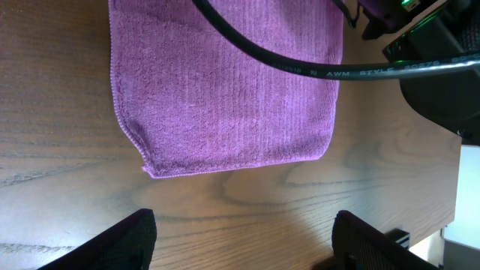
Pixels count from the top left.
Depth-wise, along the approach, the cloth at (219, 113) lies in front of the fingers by 18.1 cm.
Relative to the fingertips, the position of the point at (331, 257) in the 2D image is lower.
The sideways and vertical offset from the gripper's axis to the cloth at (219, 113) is 2.4 cm to the left and 2.4 cm down.
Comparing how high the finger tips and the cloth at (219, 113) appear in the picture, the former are lower.
